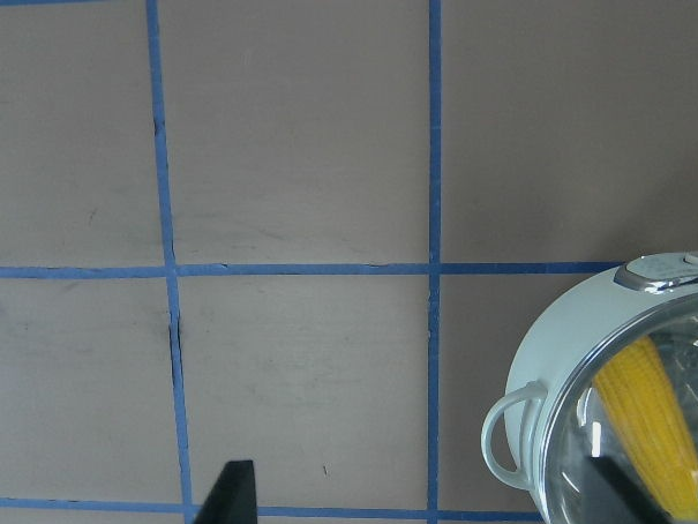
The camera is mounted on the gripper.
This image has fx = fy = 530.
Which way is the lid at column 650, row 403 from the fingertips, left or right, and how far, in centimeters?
18.5 cm to the right
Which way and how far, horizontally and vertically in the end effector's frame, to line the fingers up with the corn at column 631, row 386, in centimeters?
17.2 cm to the right; 4.2 cm down
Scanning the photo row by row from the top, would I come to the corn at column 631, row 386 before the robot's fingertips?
yes
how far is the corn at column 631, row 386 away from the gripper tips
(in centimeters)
about 27.8 cm
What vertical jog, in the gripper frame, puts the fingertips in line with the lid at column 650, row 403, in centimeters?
5.4 cm down
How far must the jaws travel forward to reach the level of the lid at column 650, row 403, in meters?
about 0.215 m
